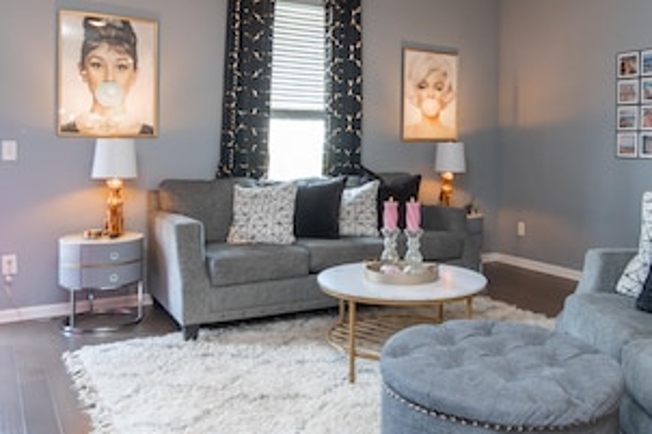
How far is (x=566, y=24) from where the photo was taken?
5.00 meters

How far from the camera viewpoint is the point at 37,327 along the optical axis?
387cm

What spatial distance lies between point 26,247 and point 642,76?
450cm

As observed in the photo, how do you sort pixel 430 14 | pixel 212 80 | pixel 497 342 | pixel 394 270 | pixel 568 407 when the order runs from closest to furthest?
pixel 568 407
pixel 497 342
pixel 394 270
pixel 212 80
pixel 430 14

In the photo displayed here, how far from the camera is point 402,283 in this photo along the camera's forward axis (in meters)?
2.99

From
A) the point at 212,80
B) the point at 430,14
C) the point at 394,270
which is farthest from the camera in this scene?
the point at 430,14

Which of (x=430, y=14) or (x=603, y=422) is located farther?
(x=430, y=14)

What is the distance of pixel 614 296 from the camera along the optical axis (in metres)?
2.55

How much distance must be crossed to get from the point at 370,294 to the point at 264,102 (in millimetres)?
2209

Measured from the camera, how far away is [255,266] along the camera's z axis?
141 inches

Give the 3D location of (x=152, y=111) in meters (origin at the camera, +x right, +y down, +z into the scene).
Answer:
(-1.19, -0.74, 4.24)

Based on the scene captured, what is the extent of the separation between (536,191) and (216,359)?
345 centimetres

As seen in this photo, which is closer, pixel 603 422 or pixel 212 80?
pixel 603 422

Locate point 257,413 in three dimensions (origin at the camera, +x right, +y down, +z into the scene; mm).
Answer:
(-267, 790, 2579)

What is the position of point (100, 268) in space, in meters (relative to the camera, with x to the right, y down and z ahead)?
(-1.30, 0.29, 3.68)

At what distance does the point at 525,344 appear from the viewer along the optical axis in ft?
6.59

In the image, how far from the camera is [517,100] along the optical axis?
5.56 m

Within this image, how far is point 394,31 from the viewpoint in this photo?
5133mm

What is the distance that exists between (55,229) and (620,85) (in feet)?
13.9

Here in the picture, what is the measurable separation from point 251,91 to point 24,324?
2.13 metres

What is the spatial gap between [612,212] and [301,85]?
270cm

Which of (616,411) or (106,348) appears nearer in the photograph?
(616,411)

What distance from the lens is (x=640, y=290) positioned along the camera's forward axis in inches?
97.3
